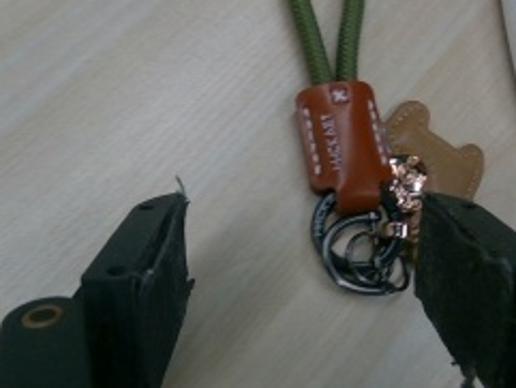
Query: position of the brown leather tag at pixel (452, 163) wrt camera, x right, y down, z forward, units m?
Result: (0.062, -0.010, 0.154)
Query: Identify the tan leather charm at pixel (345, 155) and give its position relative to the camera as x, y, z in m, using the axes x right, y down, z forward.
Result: (0.024, -0.011, 0.139)
